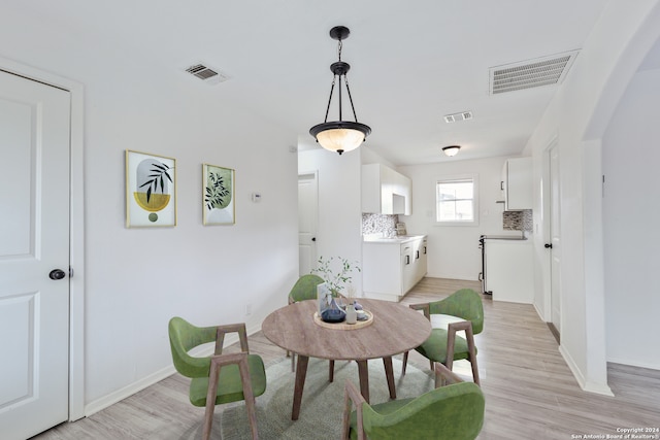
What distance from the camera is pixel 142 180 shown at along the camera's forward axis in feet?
7.55

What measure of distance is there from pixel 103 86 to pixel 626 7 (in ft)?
10.4

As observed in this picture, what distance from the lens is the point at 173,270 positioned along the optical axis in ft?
8.39

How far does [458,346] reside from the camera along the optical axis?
2.04 metres

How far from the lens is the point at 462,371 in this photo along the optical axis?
2.50 m

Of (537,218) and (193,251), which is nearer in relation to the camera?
(193,251)

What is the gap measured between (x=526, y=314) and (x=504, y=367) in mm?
1772

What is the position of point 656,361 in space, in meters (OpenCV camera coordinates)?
(2.68, 1.16, 2.47)

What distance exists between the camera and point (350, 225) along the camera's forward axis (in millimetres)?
4766

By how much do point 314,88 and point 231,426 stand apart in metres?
2.74

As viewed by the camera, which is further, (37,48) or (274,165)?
(274,165)

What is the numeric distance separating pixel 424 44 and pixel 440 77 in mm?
571

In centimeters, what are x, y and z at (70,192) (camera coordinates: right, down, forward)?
(-165, -18, 192)

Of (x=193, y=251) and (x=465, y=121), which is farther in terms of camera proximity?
(x=465, y=121)

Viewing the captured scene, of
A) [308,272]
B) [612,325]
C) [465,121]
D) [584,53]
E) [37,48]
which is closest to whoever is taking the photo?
[37,48]

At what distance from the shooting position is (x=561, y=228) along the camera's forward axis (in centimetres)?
279

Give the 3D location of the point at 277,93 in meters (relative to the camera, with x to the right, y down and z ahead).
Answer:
(-0.51, -1.23, 2.93)

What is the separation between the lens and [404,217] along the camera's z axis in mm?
6906

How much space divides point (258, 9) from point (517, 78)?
2.26 m

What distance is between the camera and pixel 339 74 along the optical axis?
2.19m

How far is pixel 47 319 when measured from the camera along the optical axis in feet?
5.99

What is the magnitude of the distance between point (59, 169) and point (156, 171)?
0.61m

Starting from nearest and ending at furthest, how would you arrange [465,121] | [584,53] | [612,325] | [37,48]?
1. [37,48]
2. [584,53]
3. [612,325]
4. [465,121]
